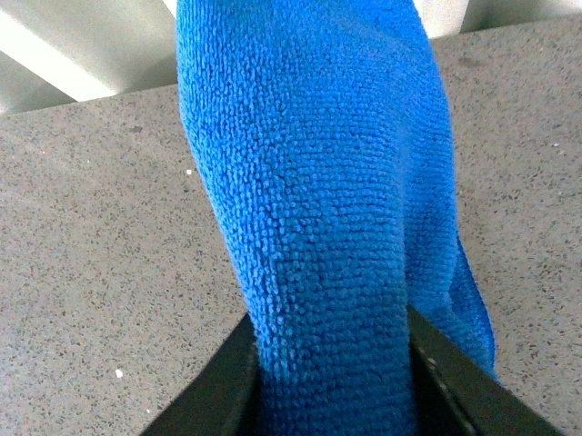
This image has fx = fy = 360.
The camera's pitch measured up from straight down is 23°.
